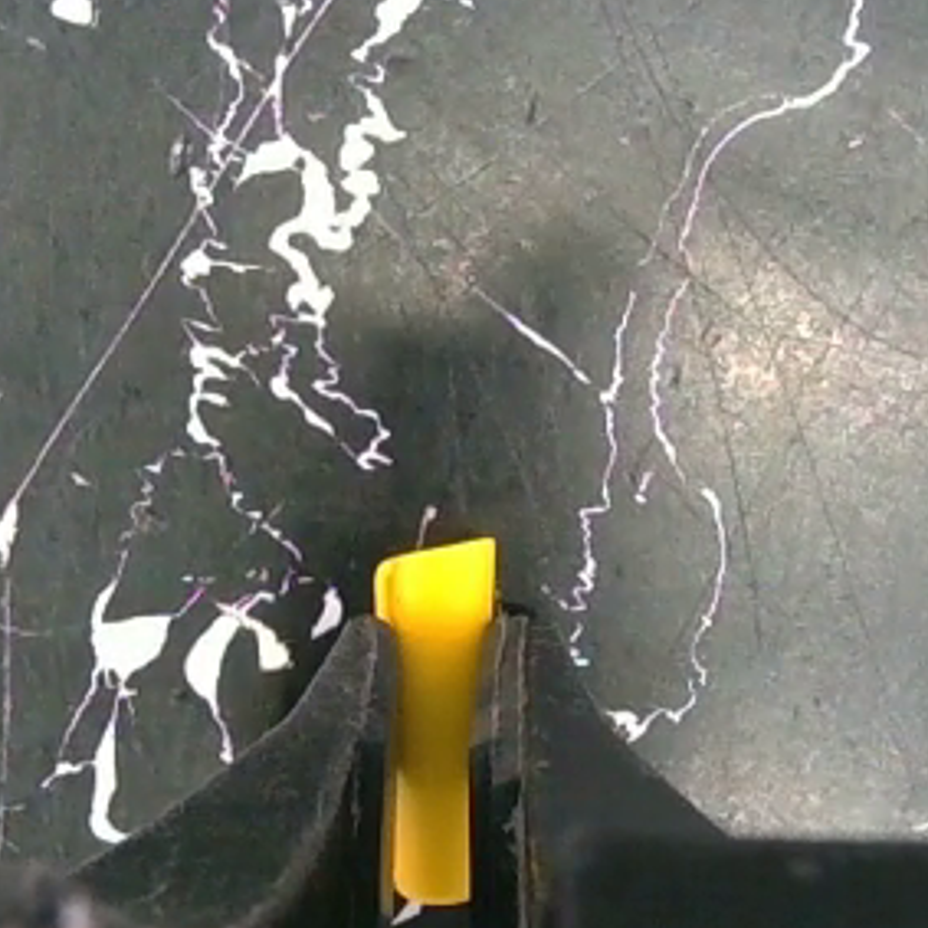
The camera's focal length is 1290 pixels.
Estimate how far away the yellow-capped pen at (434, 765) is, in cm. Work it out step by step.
Actual span: about 4.2 cm
Edges: (434, 549), (434, 903)
Span in the image = 903 - 549 = 354 px
Distance = focal length * actual span / span in the image = 1290 * 4.2 / 354 = 15.3 cm
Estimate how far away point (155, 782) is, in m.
0.156
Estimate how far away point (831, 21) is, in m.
0.146
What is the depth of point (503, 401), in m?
0.151
